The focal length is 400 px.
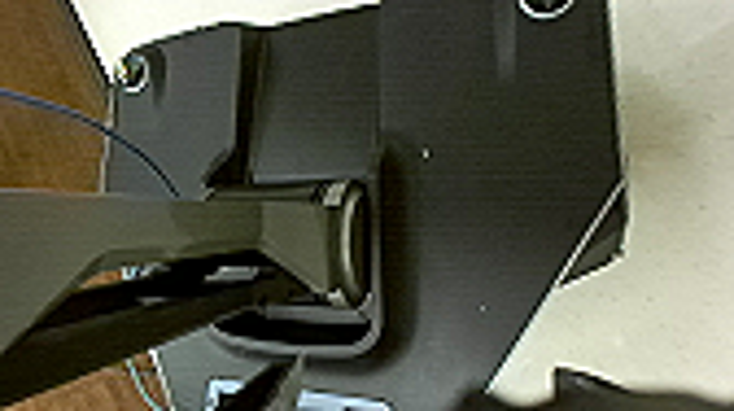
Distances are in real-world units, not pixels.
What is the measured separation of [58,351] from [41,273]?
4.1 cm

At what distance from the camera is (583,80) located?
375 mm

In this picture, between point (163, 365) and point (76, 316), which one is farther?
point (163, 365)

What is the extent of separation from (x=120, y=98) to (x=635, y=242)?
79.6cm

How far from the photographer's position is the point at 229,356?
1.491ft

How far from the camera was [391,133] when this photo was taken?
0.416 metres

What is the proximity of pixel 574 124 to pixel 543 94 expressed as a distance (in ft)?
0.136

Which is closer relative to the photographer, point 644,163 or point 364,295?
point 364,295

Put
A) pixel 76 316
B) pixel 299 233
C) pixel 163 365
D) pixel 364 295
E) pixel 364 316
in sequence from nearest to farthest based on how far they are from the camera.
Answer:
1. pixel 76 316
2. pixel 299 233
3. pixel 364 295
4. pixel 364 316
5. pixel 163 365

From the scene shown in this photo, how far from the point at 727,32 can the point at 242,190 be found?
697mm

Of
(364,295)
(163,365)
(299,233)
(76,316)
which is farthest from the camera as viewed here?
(163,365)

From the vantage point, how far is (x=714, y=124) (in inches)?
22.50

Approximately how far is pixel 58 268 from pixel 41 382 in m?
0.046

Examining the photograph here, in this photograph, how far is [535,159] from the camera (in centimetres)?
37.8

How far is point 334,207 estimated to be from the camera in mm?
335

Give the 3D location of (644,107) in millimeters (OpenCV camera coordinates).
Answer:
(422, -150, 598)

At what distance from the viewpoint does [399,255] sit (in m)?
0.391

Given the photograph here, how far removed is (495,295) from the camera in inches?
14.46

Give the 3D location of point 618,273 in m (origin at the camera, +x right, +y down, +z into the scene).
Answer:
(0.389, 0.105, 0.609)

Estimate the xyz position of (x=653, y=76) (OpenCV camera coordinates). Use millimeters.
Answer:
(431, -195, 593)

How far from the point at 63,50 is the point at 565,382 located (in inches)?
45.84

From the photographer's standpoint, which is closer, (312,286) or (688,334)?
(312,286)

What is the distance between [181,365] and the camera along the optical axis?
479 mm
